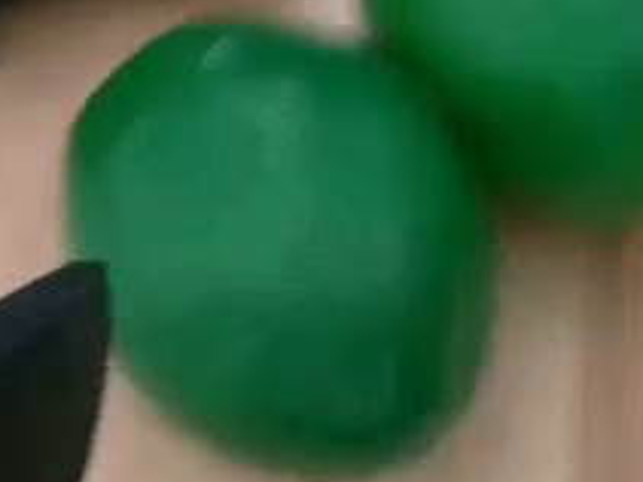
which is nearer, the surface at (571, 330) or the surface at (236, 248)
the surface at (236, 248)

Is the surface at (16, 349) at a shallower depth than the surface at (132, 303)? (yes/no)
yes

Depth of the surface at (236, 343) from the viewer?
13.9 centimeters

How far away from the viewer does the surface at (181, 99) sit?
15.0 centimeters

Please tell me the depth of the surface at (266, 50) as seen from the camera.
15.7 centimeters

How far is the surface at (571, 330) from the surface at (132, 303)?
8.6 centimeters

